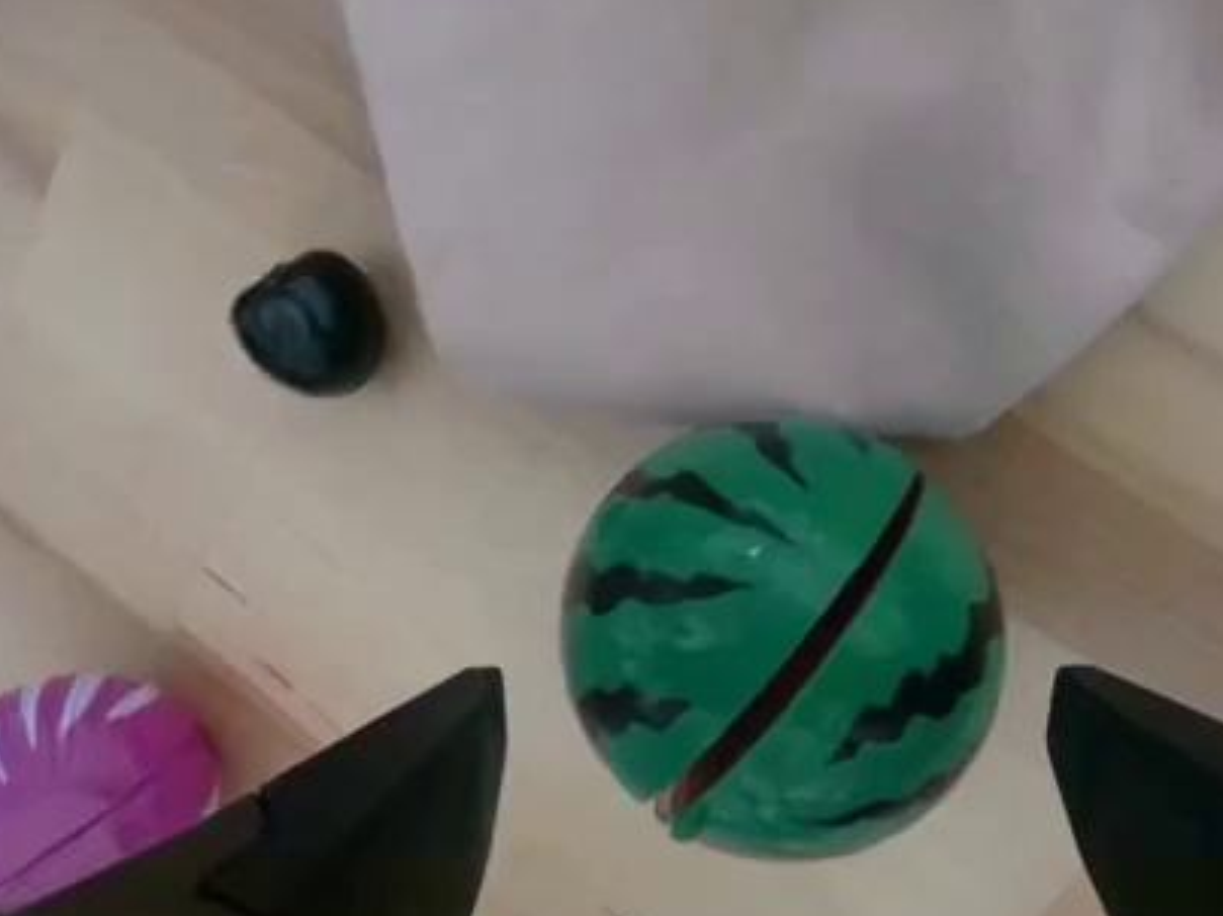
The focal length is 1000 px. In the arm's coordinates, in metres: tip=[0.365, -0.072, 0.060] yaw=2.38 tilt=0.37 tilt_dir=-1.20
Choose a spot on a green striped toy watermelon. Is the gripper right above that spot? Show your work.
Green striped toy watermelon: pixel (784, 611)
Where the gripper would land: (818, 671)
Error right in the picture: about -0.005 m
Error up in the picture: about 0.006 m
Picture right, in the arm's axes = (cos(yaw), sin(yaw)) = (cos(2.38), sin(2.38)) = (-0.724, 0.690)
Picture up, in the arm's axes = (-sin(yaw), cos(yaw)) = (-0.690, -0.724)
Move = error right * picture right + error up * picture up = -0.005 * (-0.724, 0.690) + 0.006 * (-0.690, -0.724) = (-0.001, -0.008) m
New position = tip + move = (0.365, -0.072) + (-0.001, -0.008) = (0.364, -0.080) m
Distance to move = sqrt((-0.001)^2 + (-0.008)^2) = 0.008 m
Lined up (within 0.02 m)? 0.008 < 0.02, so yes
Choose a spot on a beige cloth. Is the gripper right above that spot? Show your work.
Beige cloth: pixel (778, 198)
Where the gripper would land: (818, 671)
Error right in the picture: about -0.015 m
Error up in the picture: about 0.059 m
Picture right, in the arm's axes = (cos(yaw), sin(yaw)) = (cos(2.38), sin(2.38)) = (-0.724, 0.690)
Picture up, in the arm's axes = (-sin(yaw), cos(yaw)) = (-0.690, -0.724)
Move = error right * picture right + error up * picture up = -0.015 * (-0.724, 0.690) + 0.059 * (-0.690, -0.724) = (-0.030, -0.053) m
New position = tip + move = (0.365, -0.072) + (-0.030, -0.053) = (0.335, -0.125) m
Distance to move = sqrt((-0.030)^2 + (-0.053)^2) = 0.061 m
Lined up (within 0.02 m)? 0.061 >= 0.02, so no
